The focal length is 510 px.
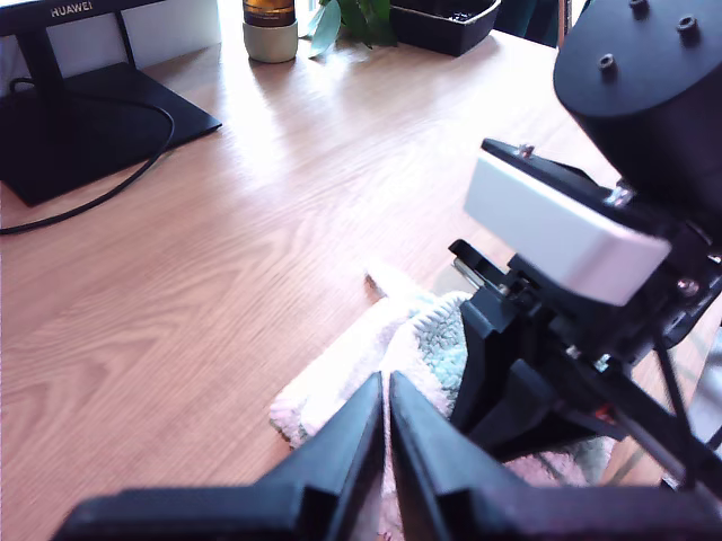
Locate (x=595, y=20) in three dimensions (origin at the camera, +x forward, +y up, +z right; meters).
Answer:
(0.170, 0.085, 0.075)

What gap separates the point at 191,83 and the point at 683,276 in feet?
1.712

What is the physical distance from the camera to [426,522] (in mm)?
82

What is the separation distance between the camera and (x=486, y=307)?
0.244 metres

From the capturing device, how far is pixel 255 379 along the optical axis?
294 millimetres

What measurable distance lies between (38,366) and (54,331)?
26 mm

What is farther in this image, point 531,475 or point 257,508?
point 531,475

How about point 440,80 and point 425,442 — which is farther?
point 440,80

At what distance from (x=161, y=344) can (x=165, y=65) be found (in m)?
0.412

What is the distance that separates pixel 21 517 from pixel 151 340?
10.9cm

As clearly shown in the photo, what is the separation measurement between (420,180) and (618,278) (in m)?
0.304

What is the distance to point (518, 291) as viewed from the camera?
24.0 cm

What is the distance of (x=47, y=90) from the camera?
0.480m

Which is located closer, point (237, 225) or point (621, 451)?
point (621, 451)

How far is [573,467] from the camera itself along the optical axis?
254mm

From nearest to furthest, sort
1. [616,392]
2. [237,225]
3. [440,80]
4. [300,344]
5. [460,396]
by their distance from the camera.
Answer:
[616,392]
[460,396]
[300,344]
[237,225]
[440,80]

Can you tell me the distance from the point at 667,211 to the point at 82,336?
12.19 inches

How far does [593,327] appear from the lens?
0.669 ft

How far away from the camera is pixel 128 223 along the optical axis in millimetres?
386

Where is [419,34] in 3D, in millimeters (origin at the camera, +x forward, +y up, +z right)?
(644, 305, 63)

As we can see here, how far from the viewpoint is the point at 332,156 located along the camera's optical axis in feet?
1.545

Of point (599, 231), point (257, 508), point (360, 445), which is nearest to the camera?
point (257, 508)

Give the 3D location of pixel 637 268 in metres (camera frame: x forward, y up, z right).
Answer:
(0.159, 0.002, 0.083)
